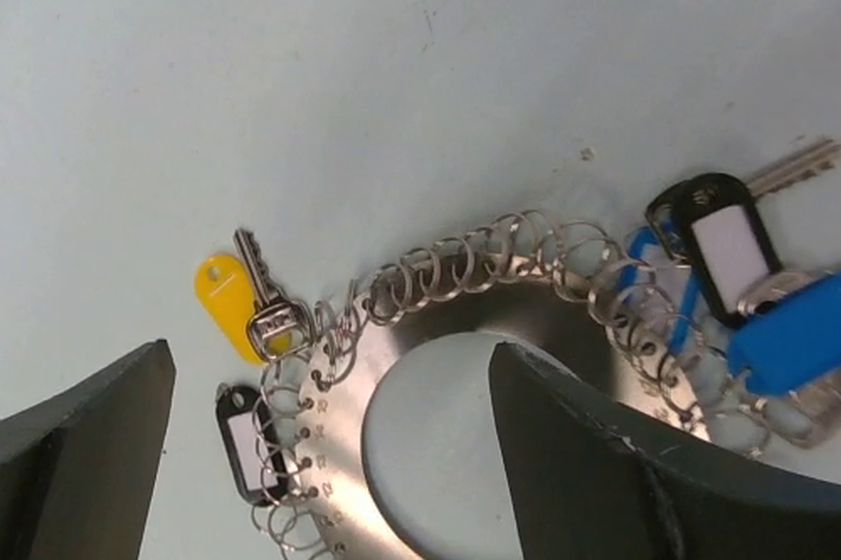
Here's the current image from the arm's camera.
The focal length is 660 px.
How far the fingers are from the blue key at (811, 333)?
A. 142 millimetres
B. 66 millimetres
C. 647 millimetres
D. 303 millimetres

A

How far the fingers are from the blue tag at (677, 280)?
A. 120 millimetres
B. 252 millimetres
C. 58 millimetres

A

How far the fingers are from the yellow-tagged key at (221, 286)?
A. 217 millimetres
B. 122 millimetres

B

